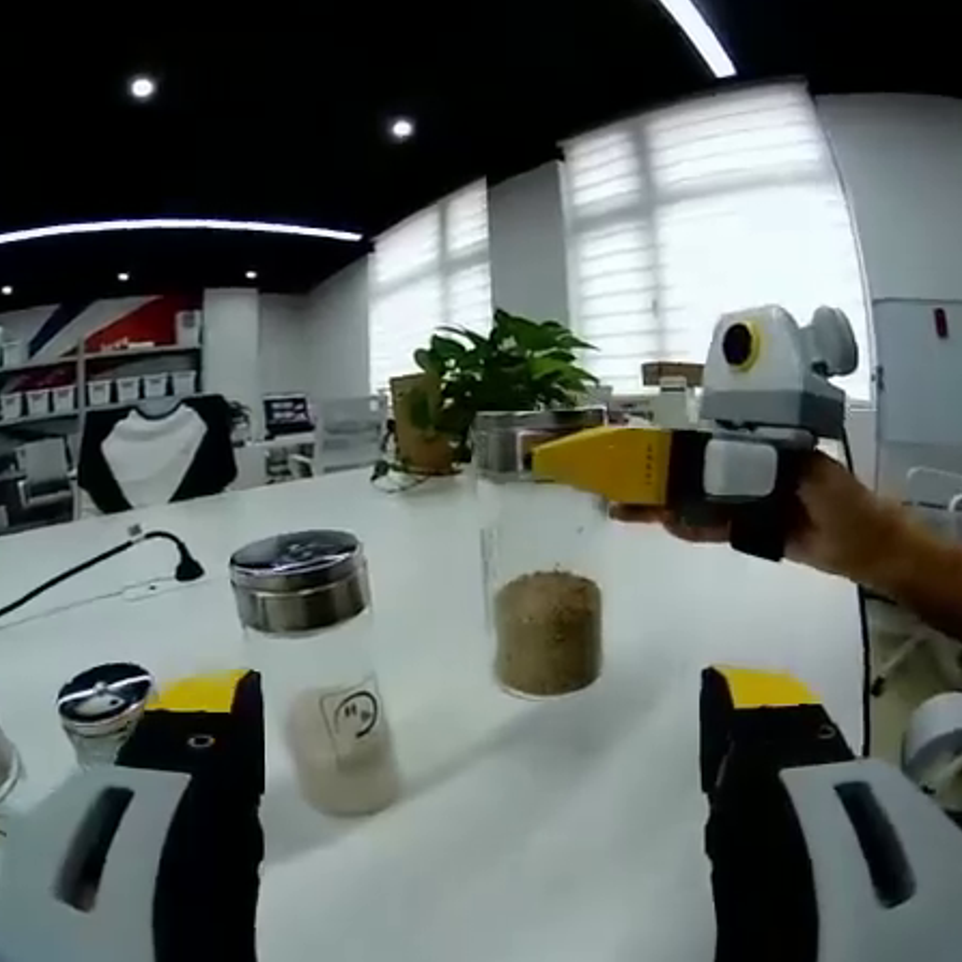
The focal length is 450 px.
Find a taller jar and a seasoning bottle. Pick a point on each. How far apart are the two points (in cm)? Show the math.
Taller jar: pixel (541, 524), depth ~ 16.7 cm
Seasoning bottle: pixel (302, 586), depth ~ 14.3 cm
Gap in the image plane ~ 8.6 cm
Depth gap = 16.7 - 14.3 = 2.4 cm
Total distance = sqrt(gap in the image plane**2 + depth gap**2) = sqrt(8.6**2 + 2.4**2) = 8.9 cm
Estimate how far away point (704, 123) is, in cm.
173.9
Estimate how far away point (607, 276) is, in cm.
244.1
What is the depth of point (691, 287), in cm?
209.7
